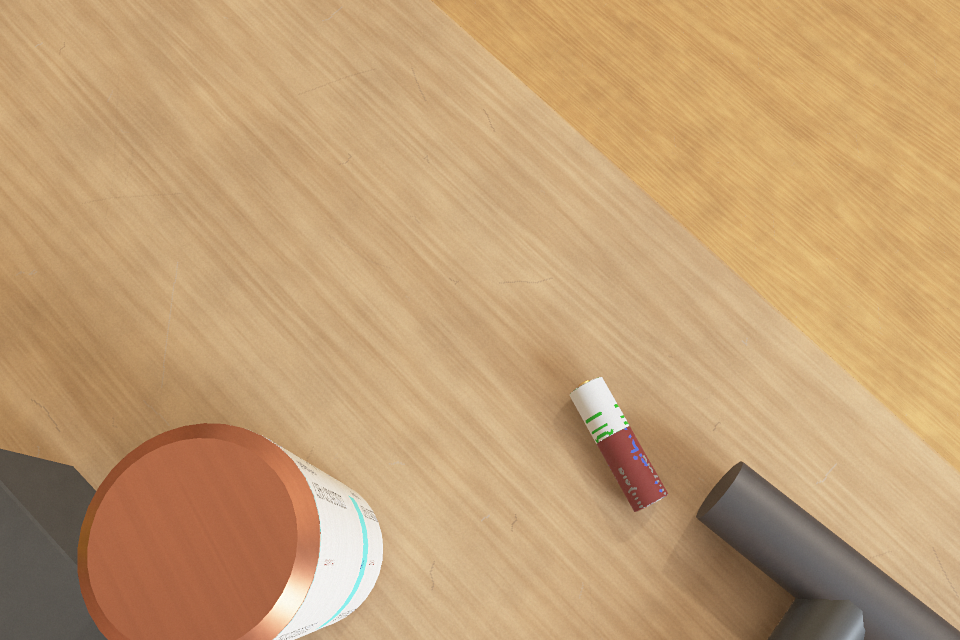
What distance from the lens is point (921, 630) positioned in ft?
0.90

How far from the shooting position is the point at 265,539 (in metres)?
0.18

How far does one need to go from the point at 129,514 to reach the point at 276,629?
0.133 feet

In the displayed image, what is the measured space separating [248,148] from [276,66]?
41 mm

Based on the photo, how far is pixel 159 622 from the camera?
0.564ft

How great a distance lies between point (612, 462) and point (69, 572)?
18.1cm

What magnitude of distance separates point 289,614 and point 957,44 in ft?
5.26

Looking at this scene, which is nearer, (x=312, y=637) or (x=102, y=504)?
(x=102, y=504)

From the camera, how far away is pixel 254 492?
0.589 ft

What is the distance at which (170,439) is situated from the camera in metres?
0.18

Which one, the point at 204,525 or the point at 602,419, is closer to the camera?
the point at 204,525

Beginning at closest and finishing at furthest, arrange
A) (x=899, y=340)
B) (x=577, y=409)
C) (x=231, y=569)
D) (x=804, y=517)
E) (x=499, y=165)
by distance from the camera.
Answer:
(x=231, y=569)
(x=804, y=517)
(x=577, y=409)
(x=499, y=165)
(x=899, y=340)

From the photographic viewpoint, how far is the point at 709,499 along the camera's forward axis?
11.90 inches

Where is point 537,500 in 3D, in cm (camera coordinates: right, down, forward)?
(2.2, 6.8, 31.1)

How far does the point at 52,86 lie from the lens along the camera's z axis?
1.184ft

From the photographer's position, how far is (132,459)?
183mm

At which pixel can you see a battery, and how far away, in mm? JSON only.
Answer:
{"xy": [618, 444], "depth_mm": 303}

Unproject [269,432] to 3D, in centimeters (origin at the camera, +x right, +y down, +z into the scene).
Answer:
(-8.1, 4.3, 31.8)
